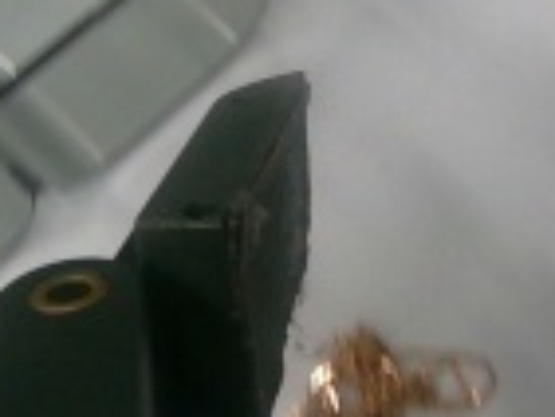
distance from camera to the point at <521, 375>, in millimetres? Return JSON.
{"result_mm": 159}
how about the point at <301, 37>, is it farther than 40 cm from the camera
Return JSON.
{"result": false}
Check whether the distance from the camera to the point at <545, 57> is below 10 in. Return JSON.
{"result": true}
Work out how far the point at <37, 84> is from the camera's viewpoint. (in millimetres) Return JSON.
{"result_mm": 185}
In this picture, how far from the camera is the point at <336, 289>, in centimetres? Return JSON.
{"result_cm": 16.8}
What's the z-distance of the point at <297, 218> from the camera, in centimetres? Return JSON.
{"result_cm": 9.7}
